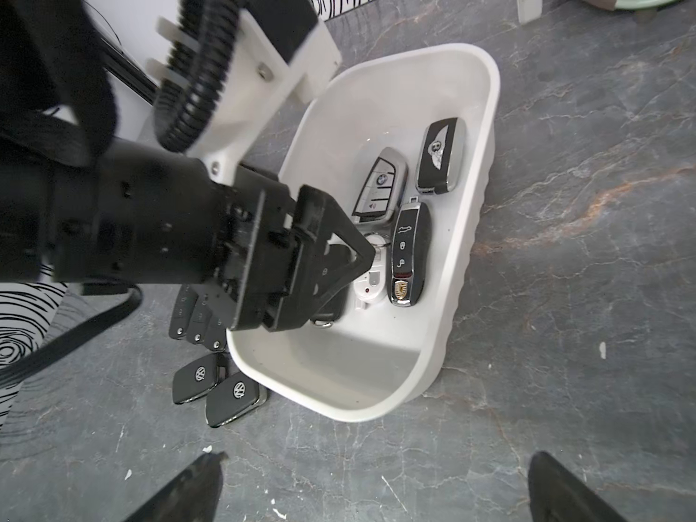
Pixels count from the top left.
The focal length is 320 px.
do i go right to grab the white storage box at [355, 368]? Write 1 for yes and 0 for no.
0
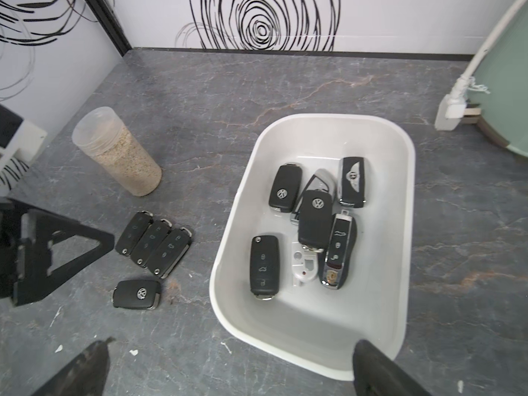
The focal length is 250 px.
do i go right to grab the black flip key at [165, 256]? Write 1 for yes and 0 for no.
0
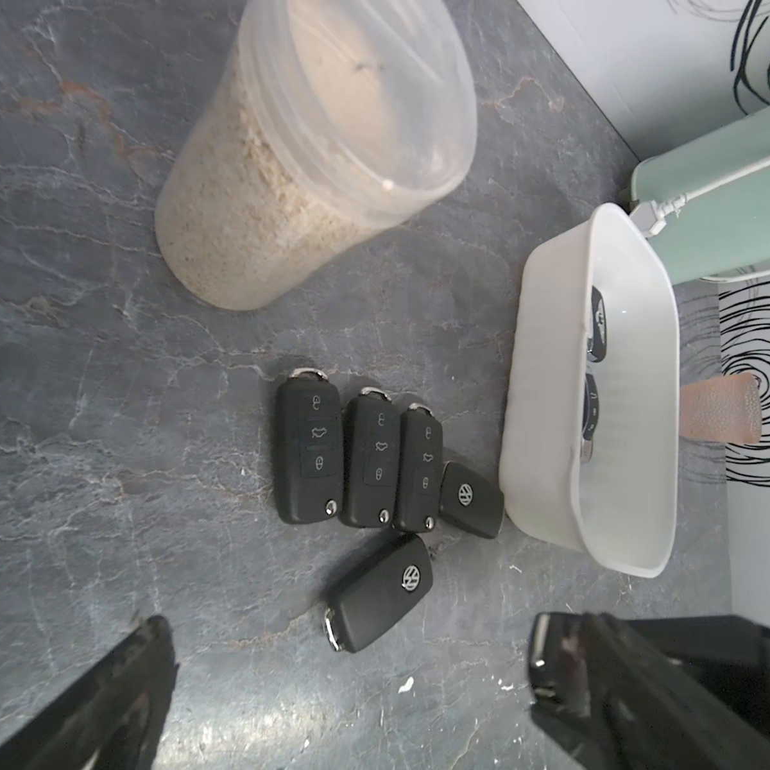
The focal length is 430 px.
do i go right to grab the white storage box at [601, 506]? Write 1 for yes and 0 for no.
1
